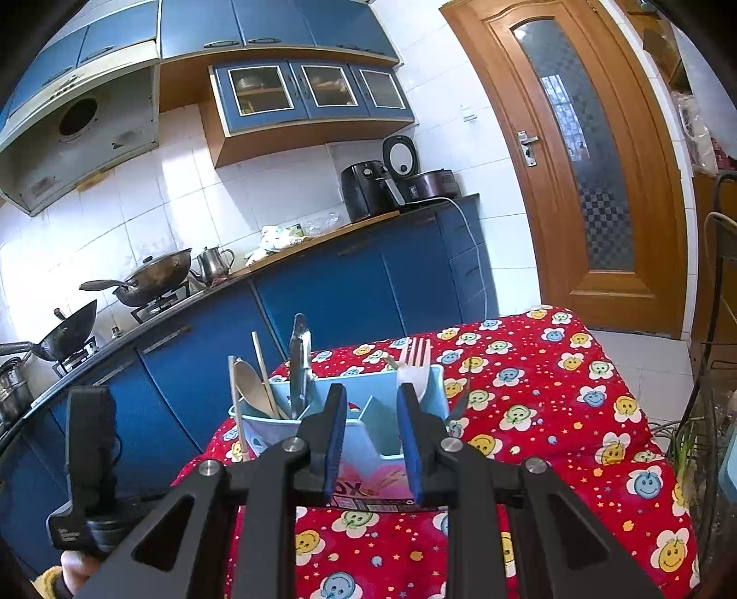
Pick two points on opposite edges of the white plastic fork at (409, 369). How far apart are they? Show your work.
Real size ≈ 2.5 cm
Edge pixels: (398, 368), (429, 371)
Size in pixels = √((429 - 398)² + (371 - 368)²) = 31 px
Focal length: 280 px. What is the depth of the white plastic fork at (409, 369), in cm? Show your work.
Depth = focal length × real size / size in pixels = 280 × 2.5 / 31 = 22.6 cm
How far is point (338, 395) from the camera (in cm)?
11.0
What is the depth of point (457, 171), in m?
1.367
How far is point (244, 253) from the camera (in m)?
1.169
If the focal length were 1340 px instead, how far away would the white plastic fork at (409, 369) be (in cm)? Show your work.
Depth = focal length × real size / size in pixels = 1340 × 2.5 / 31 = 108.1 cm
